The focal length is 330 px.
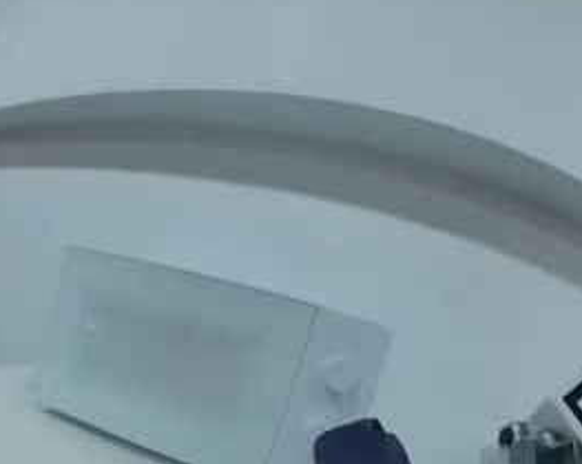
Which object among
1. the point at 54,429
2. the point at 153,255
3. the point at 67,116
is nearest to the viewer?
the point at 54,429

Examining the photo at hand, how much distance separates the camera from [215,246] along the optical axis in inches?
33.50

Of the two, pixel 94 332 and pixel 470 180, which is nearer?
pixel 94 332

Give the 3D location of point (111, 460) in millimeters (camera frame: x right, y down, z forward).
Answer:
(-214, 270, 298)

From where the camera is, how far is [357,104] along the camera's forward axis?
2.503 feet

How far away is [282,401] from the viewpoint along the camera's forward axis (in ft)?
1.174

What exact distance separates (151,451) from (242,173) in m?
0.716

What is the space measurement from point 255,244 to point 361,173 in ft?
1.039

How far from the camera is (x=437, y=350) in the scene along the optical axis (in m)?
0.743

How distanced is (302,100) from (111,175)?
58.1 cm

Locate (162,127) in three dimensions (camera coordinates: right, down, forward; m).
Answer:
(-0.360, -0.328, 0.986)

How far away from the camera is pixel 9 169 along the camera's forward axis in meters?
1.024

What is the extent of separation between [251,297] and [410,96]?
601 millimetres

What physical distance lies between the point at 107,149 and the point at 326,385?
0.977 meters

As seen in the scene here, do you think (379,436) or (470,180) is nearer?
(379,436)

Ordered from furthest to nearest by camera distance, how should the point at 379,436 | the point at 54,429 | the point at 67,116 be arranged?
the point at 67,116 > the point at 54,429 > the point at 379,436

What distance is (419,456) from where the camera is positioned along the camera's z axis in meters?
0.662

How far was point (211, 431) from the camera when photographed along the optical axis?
343mm

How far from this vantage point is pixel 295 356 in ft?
1.231

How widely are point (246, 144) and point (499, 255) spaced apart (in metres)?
0.683

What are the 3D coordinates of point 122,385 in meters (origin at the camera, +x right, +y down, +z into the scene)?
(-0.215, 0.190, 0.360)

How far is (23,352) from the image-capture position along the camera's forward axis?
2.598 ft
